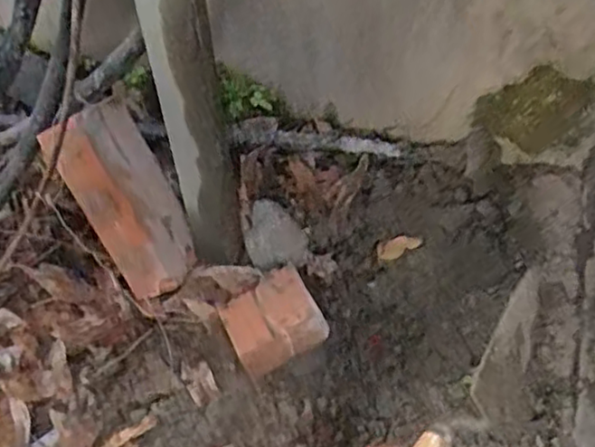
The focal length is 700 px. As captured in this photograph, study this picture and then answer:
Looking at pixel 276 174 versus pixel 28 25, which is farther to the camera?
pixel 276 174

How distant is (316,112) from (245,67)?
0.328 ft

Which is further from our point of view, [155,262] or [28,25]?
[155,262]

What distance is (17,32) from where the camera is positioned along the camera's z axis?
0.588m

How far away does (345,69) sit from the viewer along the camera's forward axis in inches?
32.23

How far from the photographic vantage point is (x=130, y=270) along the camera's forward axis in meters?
0.766

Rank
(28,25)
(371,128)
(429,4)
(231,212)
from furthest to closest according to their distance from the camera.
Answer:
(371,128)
(231,212)
(429,4)
(28,25)

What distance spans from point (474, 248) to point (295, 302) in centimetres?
24.8

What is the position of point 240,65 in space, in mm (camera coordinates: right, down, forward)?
(-69, -189, 854)

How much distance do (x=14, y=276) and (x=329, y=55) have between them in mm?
452

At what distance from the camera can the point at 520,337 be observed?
57.0 centimetres

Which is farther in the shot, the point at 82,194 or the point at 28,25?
the point at 82,194

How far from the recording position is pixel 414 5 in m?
0.710

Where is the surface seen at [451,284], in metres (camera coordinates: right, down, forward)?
(0.179, 0.071, 0.806)

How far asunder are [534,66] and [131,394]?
53.6cm

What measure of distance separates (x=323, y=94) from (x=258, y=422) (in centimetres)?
39.4

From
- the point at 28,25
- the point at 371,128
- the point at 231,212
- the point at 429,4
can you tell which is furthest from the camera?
the point at 371,128

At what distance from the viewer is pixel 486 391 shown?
524mm

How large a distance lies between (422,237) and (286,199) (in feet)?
0.553

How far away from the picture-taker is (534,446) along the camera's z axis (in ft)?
2.204

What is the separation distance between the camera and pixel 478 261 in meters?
0.816

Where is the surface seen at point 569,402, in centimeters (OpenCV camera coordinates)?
(26.6, 17.5, 67.1)

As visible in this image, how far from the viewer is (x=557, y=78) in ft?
2.371
